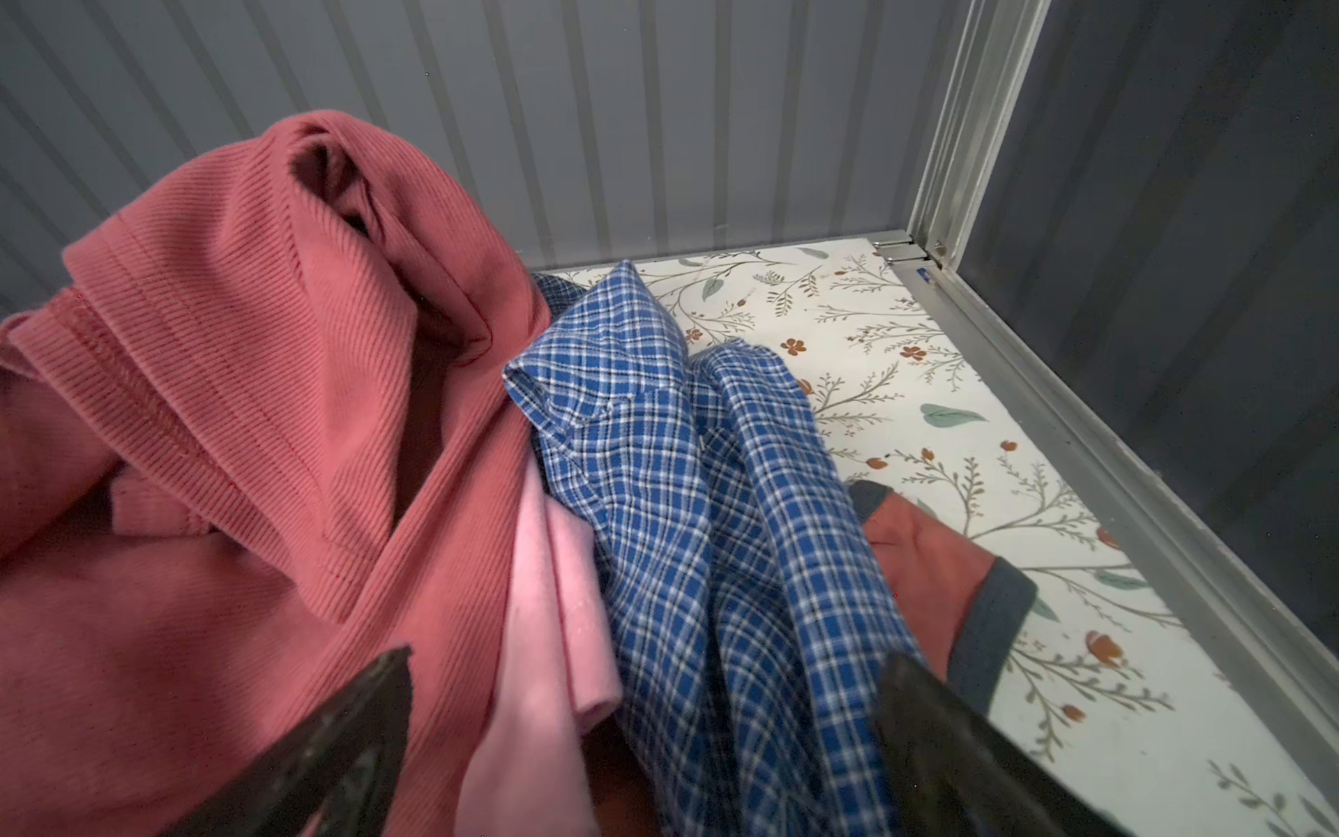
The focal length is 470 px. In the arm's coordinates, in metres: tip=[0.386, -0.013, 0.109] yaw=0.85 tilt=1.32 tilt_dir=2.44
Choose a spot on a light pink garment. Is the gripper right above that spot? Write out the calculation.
Light pink garment: pixel (560, 690)
Spot straight below the gripper: (651, 722)
Gap right in the picture ≈ -0.020 m
Gap up in the picture ≈ 0.004 m
Picture right, in the arm's axes = (cos(yaw), sin(yaw)) = (cos(0.85), sin(0.85)) = (0.660, 0.751)
Picture up, in the arm's axes = (-sin(yaw), cos(yaw)) = (-0.751, 0.660)
Move = gap right × picture right + gap up × picture up = -0.020 × (0.660, 0.751) + 0.004 × (-0.751, 0.660) = (-0.016, -0.012) m
Goal = tip + move = (0.386, -0.013) + (-0.016, -0.012) = (0.370, -0.025) m
Length of the move = √((-0.016)² + (-0.012)²) = 0.02000 m
Lined up (within 0.02 m)? 0.02000 ≥ 0.02, so no
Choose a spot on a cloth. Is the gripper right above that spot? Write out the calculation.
Cloth: pixel (755, 623)
Spot straight below the gripper: (651, 722)
Gap right in the picture ≈ 0.029 m
Gap up in the picture ≈ 0.020 m
Picture right, in the arm's axes = (cos(yaw), sin(yaw)) = (cos(0.85), sin(0.85)) = (0.660, 0.751)
Picture up, in the arm's axes = (-sin(yaw), cos(yaw)) = (-0.751, 0.660)
Move = gap right × picture right + gap up × picture up = 0.029 × (0.660, 0.751) + 0.020 × (-0.751, 0.660) = (0.004, 0.035) m
Goal = tip + move = (0.386, -0.013) + (0.004, 0.035) = (0.390, 0.022) m
Length of the move = √(0.004² + 0.035²) = 0.035 m
Lined up (within 0.02 m)? 0.035 ≥ 0.02, so no
